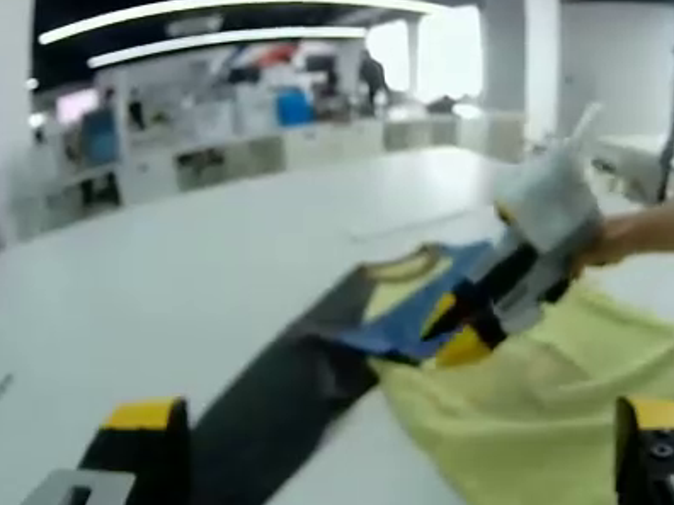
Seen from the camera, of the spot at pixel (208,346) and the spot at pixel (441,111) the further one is the spot at pixel (441,111).
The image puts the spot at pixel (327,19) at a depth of 5.62 meters.
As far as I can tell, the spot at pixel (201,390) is 0.34 meters from the camera.
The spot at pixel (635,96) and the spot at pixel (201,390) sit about 5.49 meters from each other.
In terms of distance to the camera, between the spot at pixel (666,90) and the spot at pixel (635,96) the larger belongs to the spot at pixel (635,96).
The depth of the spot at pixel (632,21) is 2.88 meters.
